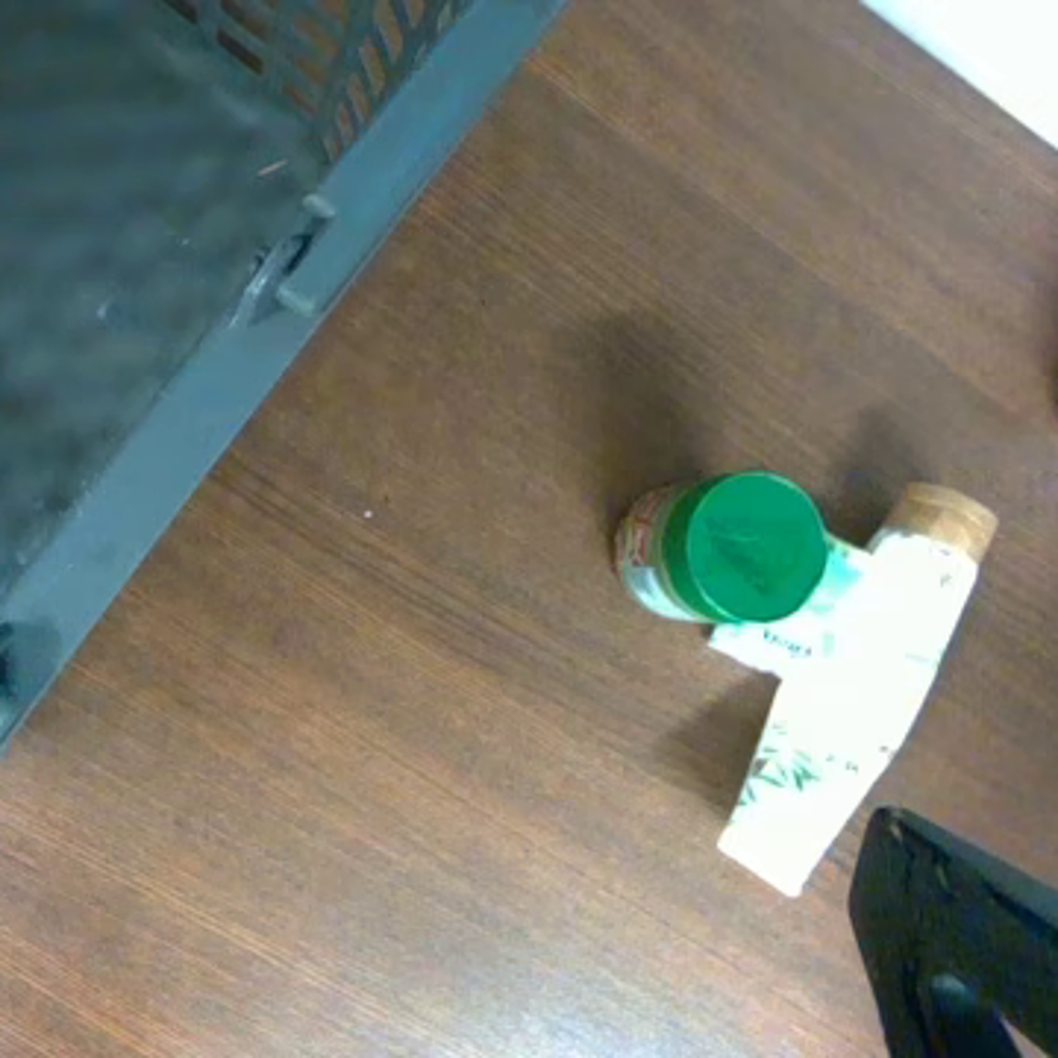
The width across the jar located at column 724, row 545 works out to 2.4 inches.
